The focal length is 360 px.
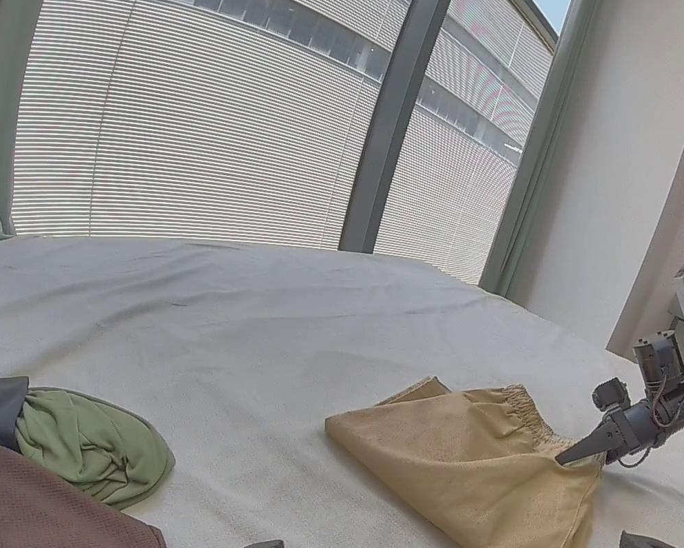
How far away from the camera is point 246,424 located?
0.341 metres

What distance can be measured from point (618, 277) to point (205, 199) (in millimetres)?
2058

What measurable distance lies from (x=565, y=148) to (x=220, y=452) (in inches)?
92.41

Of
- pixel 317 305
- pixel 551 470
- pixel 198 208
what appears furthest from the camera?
pixel 198 208

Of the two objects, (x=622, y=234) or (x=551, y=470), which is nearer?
(x=551, y=470)

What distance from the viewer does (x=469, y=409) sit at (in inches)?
14.52

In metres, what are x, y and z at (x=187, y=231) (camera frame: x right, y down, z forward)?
(-0.541, -0.159, 1.286)

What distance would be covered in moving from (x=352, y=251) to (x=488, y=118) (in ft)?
3.496

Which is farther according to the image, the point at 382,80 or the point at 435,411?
the point at 382,80

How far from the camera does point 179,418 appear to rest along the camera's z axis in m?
0.334

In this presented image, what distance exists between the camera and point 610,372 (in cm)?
72.0

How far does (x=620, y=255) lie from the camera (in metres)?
1.649

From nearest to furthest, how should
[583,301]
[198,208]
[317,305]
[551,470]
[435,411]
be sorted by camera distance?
[551,470], [435,411], [317,305], [198,208], [583,301]

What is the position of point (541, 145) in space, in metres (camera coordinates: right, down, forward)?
(1.097, -0.811, 1.880)

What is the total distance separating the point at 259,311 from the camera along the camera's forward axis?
0.652 metres

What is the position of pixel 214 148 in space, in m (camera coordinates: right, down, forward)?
(-0.443, -0.434, 1.258)

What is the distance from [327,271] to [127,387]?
2.488 ft

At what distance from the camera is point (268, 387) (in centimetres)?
41.8

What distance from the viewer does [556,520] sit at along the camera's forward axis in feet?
0.704

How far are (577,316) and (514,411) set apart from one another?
1.854m

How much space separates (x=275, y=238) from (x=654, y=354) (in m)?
1.380

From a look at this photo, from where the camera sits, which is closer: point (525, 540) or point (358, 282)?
point (525, 540)

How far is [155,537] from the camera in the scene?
19.5 cm
